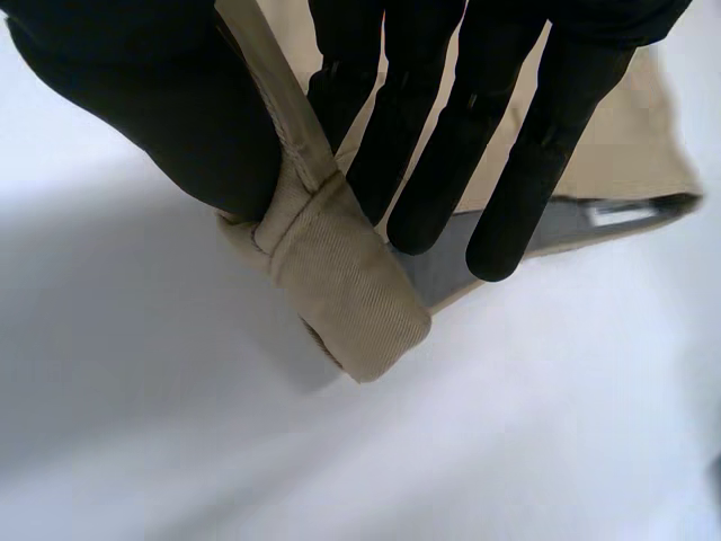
Input: Is pixel (x=662, y=498) or pixel (x=394, y=449) the nearer one?
Output: pixel (x=394, y=449)
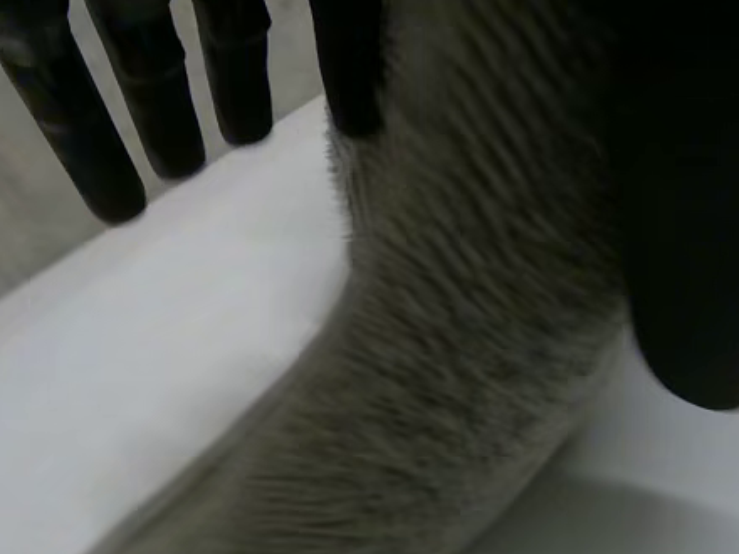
Input: Is pixel (x=10, y=261) or pixel (x=309, y=225) the nearer one?
Output: pixel (x=309, y=225)
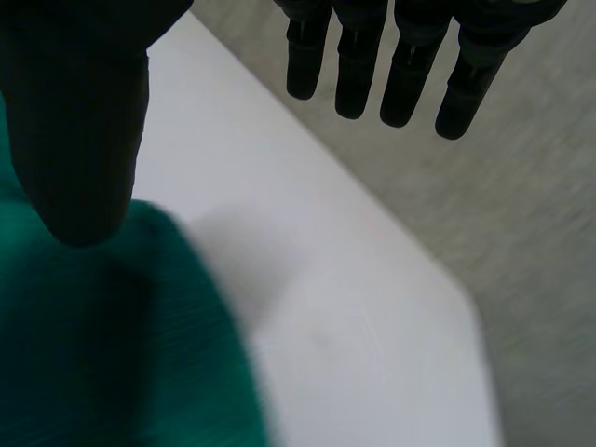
Input: Is pixel (x=403, y=239) or pixel (x=233, y=96) the nearer one?
Output: pixel (x=233, y=96)
